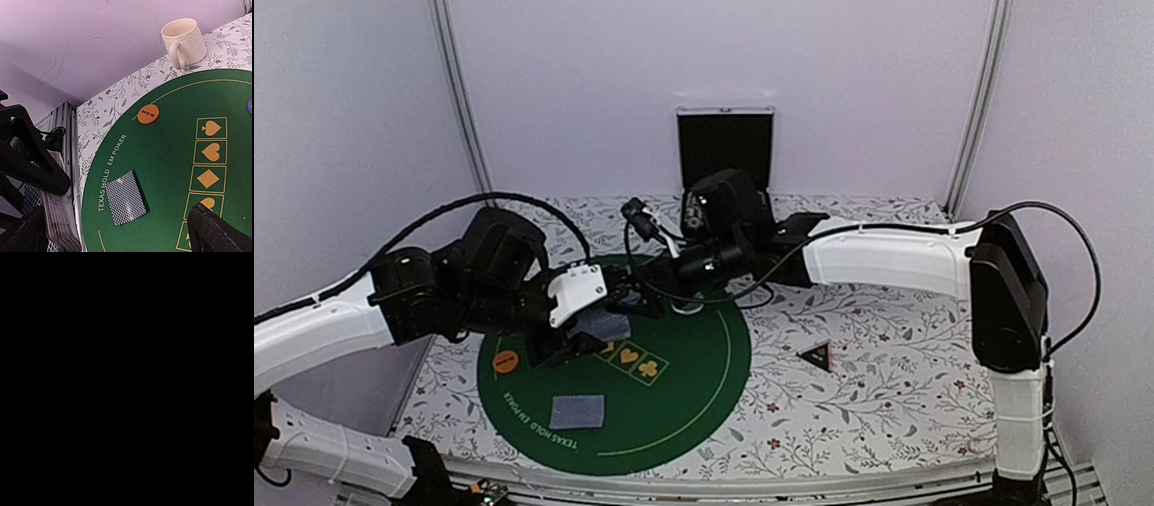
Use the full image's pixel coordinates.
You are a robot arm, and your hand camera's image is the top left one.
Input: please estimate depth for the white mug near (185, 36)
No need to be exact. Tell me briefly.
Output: Depth: 341 mm.
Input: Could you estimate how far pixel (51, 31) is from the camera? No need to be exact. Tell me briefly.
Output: 416 mm.
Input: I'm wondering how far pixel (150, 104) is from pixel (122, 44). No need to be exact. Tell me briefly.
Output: Somewhere around 228 mm.
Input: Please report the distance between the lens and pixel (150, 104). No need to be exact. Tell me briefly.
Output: 386 mm or so.
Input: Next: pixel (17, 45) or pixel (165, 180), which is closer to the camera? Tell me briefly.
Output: Should be pixel (165, 180).
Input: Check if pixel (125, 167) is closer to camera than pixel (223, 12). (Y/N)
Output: Y
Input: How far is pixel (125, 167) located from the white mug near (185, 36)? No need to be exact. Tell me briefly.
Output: They're about 302 mm apart.
